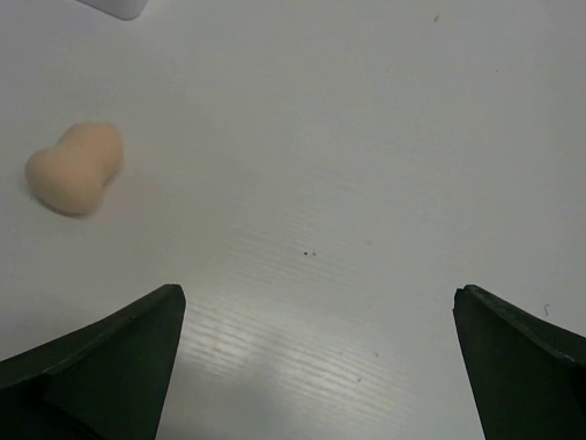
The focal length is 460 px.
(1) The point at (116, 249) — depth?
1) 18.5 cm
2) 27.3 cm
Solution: 2
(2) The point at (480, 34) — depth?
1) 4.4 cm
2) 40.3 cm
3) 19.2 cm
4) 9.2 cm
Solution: 2
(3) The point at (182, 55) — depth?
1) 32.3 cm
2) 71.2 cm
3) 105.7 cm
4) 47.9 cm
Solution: 1
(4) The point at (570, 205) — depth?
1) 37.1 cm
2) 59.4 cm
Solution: 1
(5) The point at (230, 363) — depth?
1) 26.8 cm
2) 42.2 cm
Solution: 1
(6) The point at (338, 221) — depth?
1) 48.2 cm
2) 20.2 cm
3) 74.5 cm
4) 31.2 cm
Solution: 4
